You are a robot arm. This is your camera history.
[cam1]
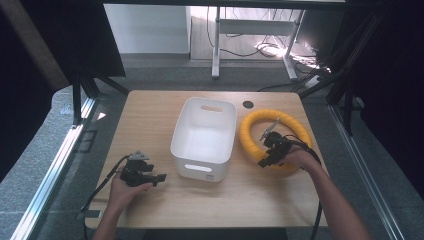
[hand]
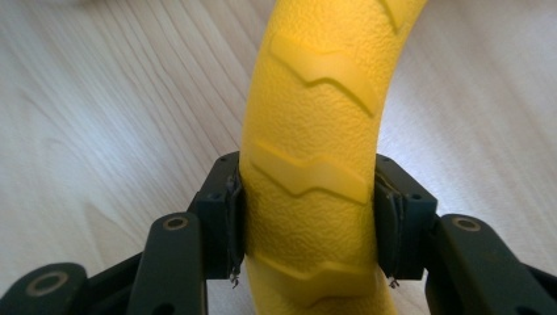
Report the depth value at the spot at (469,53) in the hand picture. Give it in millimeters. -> 139
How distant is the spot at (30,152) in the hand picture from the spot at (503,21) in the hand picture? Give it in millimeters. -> 258
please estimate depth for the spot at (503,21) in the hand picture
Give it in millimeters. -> 137
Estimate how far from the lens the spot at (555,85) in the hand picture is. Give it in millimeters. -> 134
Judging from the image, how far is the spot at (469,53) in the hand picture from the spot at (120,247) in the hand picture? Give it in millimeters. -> 206
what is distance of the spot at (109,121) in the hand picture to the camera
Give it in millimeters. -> 156
